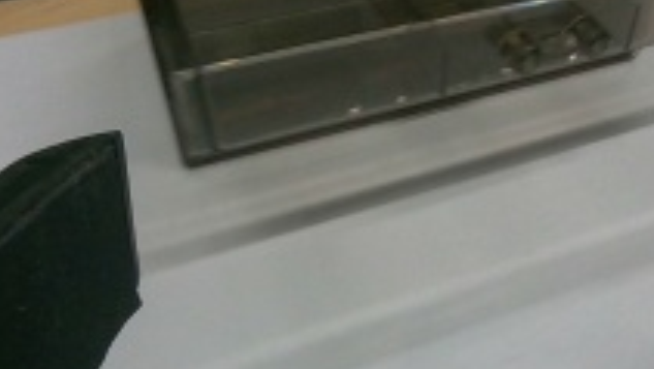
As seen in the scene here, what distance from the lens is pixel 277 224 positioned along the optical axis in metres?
0.27

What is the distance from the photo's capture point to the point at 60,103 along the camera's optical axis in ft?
1.13

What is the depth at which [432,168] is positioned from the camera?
287 millimetres

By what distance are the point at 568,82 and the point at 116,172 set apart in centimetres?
28.8

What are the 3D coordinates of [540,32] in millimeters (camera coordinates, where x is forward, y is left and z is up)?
(201, -67, 47)

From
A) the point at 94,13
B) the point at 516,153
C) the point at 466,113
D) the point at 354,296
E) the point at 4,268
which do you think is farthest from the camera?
the point at 94,13

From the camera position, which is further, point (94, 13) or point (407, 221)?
point (94, 13)

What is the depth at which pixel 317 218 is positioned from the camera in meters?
0.27

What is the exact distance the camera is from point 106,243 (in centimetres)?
8.3

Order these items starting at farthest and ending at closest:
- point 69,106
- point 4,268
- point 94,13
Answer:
point 94,13, point 69,106, point 4,268

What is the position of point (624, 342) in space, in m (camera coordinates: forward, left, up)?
(0.217, -0.099, -0.052)

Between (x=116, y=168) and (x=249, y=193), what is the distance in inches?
7.92

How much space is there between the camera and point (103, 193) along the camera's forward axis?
0.08 meters

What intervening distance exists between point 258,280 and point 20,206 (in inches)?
7.15

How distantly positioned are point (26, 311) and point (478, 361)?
0.566ft

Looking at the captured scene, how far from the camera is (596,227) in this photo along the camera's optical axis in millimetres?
254

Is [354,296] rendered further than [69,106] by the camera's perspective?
No

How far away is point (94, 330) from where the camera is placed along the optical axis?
0.08 metres

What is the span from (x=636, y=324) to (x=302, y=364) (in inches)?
4.45

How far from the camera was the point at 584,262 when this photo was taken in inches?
9.55

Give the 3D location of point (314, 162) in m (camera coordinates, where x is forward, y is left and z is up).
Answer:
(0.296, 0.005, 0.010)

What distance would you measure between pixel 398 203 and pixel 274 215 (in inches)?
1.97
